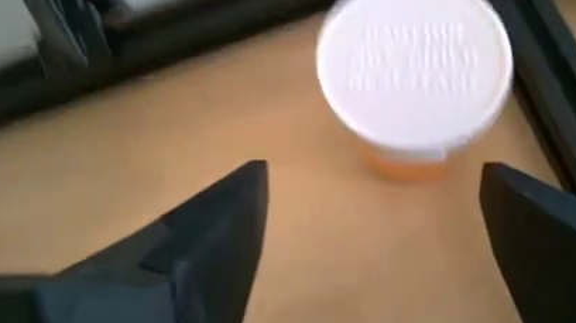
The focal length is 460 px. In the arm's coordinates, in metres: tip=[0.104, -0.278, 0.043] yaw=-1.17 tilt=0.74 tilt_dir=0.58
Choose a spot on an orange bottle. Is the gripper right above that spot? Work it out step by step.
Orange bottle: pixel (415, 72)
Spot straight below the gripper: (386, 211)
Gap right in the image ≈ 0.011 m
Gap up in the image ≈ 0.023 m
Image right, in the arm's axes = (cos(yaw), sin(yaw)) = (cos(-1.17), sin(-1.17)) = (0.390, -0.921)
Image up, in the arm's axes = (-sin(yaw), cos(yaw)) = (0.921, 0.390)
Move = gap right × image right + gap up × image up = 0.011 × (0.390, -0.921) + 0.023 × (0.921, 0.390) = (0.025, -0.001) m
Goal = tip + move = (0.104, -0.278) + (0.025, -0.001) = (0.129, -0.279) m
Distance to move = √(0.025² + (-0.001)²) = 0.025 m
Lined up (within 0.02 m)? 0.025 ≥ 0.02, so no
